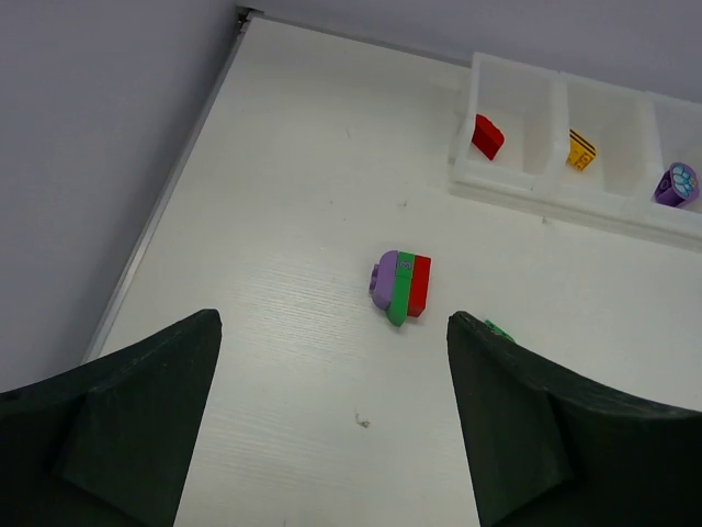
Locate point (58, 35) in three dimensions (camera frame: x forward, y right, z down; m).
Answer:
(0.359, -0.244, -0.199)

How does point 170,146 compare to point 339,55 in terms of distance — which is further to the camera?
point 339,55

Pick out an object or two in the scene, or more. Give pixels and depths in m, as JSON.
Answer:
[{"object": "metal rail", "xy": [140, 249], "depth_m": 0.505}]

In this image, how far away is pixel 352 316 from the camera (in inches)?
19.15

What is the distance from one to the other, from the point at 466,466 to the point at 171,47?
0.600 meters

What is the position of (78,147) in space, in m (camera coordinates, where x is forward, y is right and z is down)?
(0.416, -0.263, -0.120)

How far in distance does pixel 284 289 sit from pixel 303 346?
0.230 ft

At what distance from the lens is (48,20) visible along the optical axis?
0.345 metres

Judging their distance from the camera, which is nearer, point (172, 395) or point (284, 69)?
point (172, 395)

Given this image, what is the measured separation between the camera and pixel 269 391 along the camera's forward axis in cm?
44.5

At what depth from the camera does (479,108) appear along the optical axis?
0.637m

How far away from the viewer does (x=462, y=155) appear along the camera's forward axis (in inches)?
20.98

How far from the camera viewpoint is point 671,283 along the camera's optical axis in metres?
0.546

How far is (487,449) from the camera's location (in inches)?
4.12

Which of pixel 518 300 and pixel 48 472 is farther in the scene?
pixel 518 300

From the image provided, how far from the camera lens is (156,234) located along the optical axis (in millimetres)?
506

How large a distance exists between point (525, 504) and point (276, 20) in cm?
76.4

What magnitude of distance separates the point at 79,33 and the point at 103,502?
440 mm
